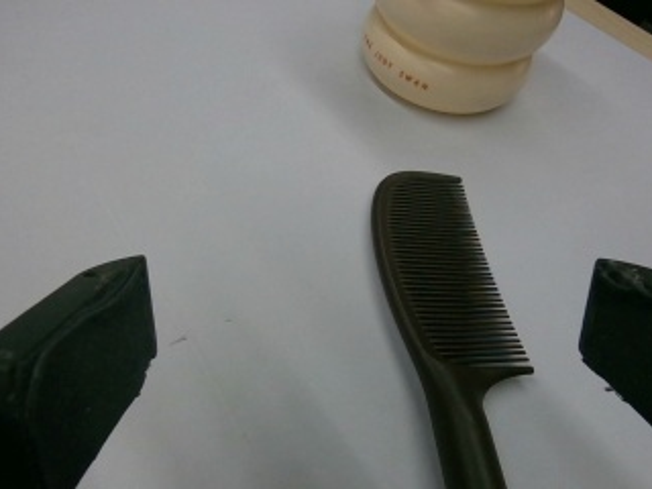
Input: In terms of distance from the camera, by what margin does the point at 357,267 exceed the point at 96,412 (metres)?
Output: Approx. 0.122 m.
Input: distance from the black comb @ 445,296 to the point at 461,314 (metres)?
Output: Approx. 0.010 m.
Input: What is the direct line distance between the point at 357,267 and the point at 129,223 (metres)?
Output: Approx. 0.098 m.
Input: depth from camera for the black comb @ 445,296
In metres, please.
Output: Approx. 0.180 m.
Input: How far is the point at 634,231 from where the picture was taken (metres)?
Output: Approx. 0.222 m.
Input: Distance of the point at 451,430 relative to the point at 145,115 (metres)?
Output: Approx. 0.201 m.
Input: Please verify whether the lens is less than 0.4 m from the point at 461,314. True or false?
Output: True.
